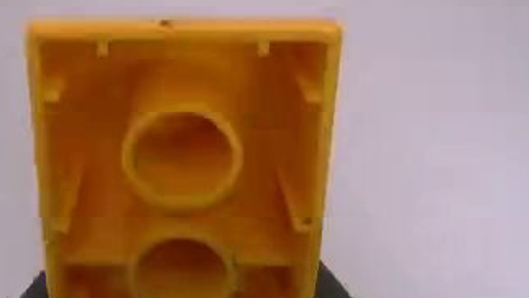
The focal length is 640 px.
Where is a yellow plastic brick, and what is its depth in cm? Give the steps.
Pixel: (184, 132)
Endpoints: (45, 237), (319, 237)
Span in the image = 319 - 45 = 274 px
True span ~ 3.3 cm
Distance from the camera = focal length * true span / span in the image = 640 * 3.3 / 274 = 7.7 cm
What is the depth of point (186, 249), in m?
0.082
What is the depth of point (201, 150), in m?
0.079
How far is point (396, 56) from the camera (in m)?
0.349
